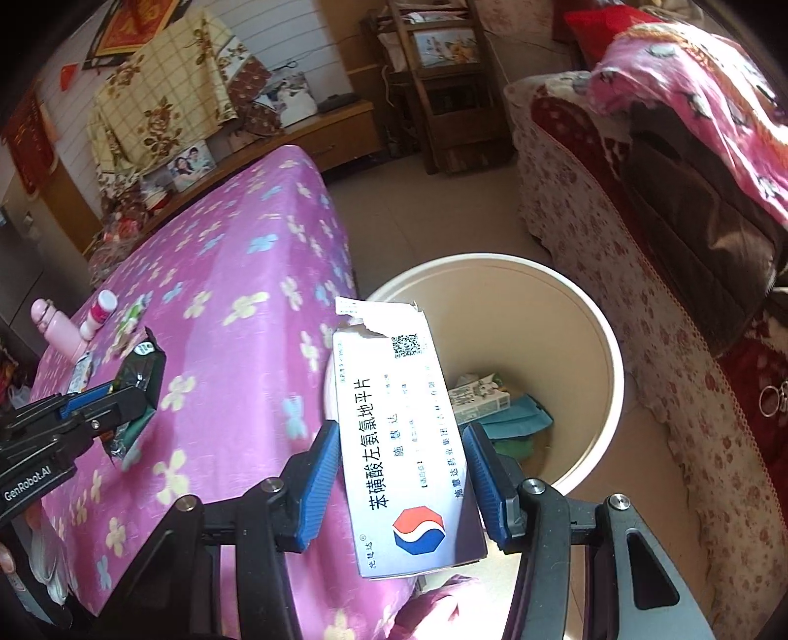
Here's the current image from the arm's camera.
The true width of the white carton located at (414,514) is 4.4 centimetres.
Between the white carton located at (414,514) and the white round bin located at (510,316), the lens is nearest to the white carton.
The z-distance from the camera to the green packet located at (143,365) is 12.6 centimetres.
